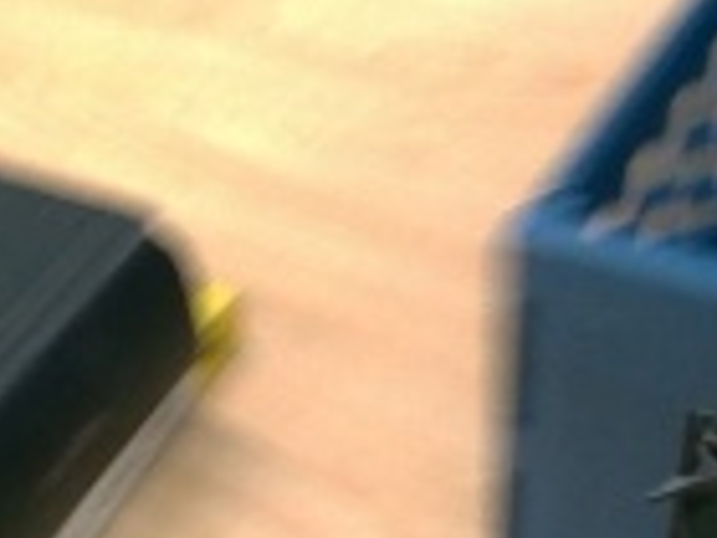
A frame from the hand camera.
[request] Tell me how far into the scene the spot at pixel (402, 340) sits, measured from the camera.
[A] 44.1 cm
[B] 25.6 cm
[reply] B
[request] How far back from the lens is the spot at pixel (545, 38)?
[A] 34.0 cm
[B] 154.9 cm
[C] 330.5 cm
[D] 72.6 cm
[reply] A
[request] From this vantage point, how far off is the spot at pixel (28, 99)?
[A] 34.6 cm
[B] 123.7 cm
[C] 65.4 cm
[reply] A
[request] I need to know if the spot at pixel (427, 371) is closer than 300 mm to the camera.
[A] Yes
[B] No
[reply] A
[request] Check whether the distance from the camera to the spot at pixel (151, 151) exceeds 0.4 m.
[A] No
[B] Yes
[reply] A
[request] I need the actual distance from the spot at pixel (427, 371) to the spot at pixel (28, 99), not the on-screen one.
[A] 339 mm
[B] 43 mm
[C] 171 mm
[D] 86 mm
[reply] C
